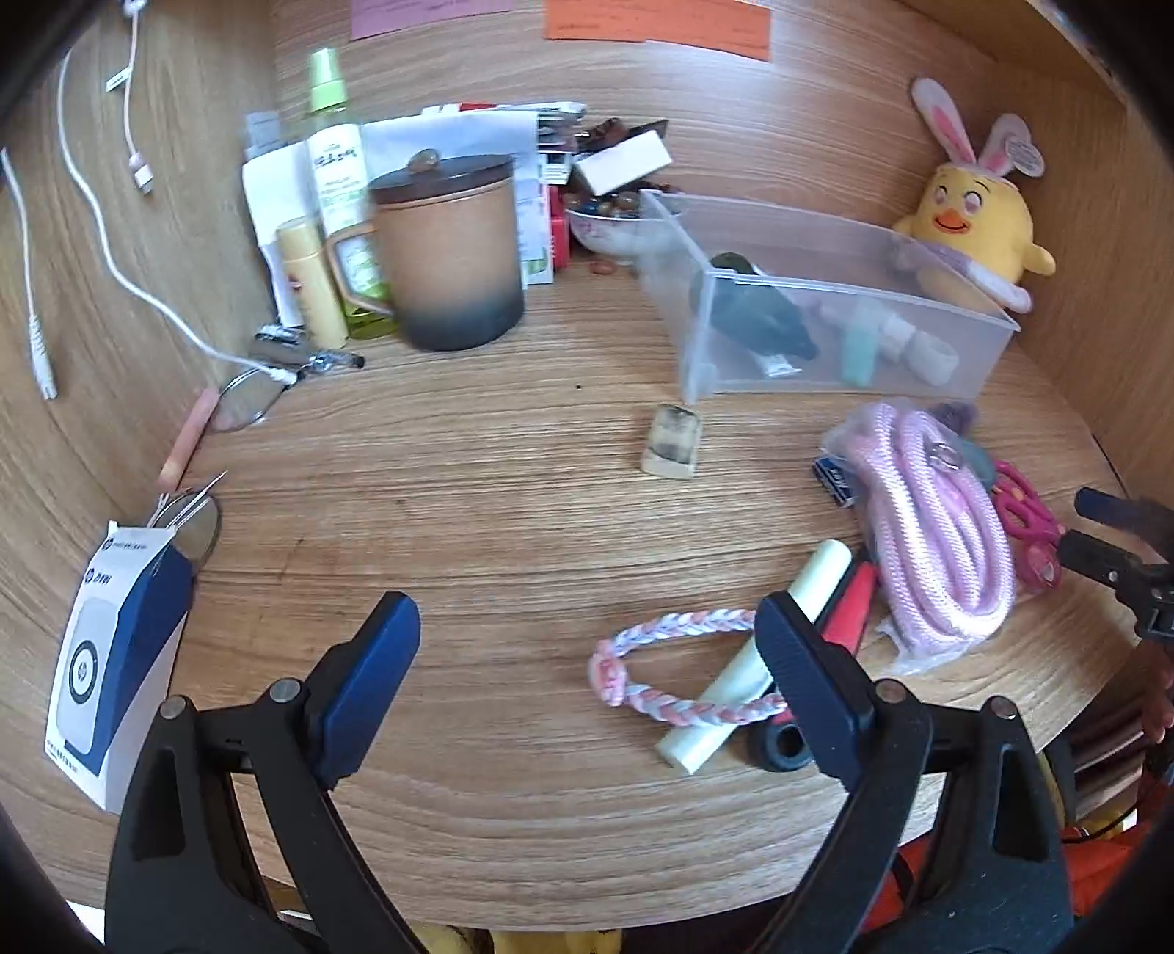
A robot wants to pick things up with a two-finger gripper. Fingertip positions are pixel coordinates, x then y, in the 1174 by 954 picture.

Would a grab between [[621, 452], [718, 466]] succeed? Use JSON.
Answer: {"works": true}

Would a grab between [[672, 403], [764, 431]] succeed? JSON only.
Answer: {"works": false, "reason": "misses"}

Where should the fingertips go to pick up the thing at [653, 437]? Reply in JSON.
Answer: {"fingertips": [[627, 436], [719, 456]]}

